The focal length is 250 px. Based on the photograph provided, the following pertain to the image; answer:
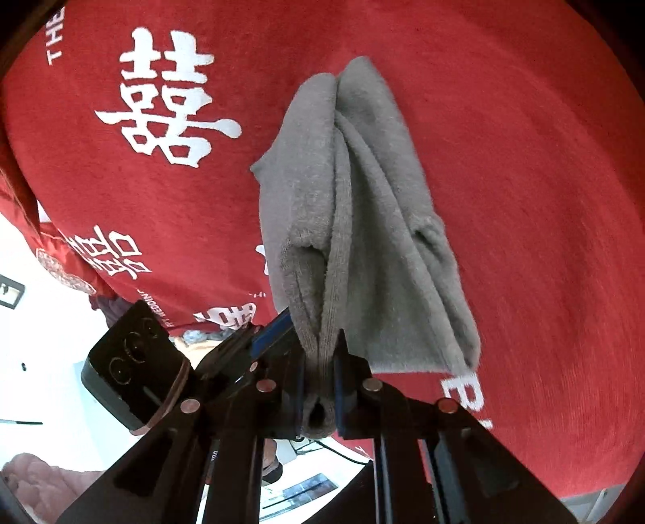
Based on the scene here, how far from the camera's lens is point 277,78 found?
199 millimetres

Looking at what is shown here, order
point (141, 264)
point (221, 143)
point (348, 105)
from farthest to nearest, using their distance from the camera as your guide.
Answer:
point (141, 264)
point (221, 143)
point (348, 105)

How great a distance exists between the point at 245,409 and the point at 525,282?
0.422 feet

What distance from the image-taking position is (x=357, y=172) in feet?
0.456

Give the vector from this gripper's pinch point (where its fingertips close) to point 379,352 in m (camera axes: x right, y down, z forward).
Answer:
(0.040, 0.015, 0.025)

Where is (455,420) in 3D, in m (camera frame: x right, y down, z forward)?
(0.044, 0.046, 0.059)

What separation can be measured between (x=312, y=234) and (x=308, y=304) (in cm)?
3.4

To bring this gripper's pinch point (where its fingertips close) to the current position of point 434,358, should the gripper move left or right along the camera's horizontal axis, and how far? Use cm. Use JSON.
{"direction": "right", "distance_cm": 6.4}

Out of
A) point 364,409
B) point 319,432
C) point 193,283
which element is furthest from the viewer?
point 193,283

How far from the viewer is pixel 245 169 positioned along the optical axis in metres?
0.312

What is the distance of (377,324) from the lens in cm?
15.1

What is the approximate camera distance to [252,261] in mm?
561

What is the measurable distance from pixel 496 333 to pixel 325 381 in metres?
0.092

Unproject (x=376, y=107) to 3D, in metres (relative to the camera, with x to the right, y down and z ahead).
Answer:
(0.039, -0.109, 0.133)

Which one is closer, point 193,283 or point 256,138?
point 256,138

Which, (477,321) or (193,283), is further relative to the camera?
(193,283)

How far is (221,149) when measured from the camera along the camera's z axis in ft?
0.884

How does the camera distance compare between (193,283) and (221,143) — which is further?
(193,283)

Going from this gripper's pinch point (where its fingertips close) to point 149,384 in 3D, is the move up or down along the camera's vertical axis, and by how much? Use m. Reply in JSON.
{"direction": "down", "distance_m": 0.039}

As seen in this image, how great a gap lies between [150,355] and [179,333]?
3.489 ft

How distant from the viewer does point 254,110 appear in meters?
0.230

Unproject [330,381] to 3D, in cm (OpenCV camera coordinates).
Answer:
(0.6, 4.5, 9.7)

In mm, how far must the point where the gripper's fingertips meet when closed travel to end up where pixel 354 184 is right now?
93

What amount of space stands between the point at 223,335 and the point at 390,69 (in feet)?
3.681

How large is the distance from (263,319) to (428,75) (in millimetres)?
811

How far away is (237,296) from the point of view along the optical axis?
753 millimetres

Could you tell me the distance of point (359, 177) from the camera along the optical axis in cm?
13.8
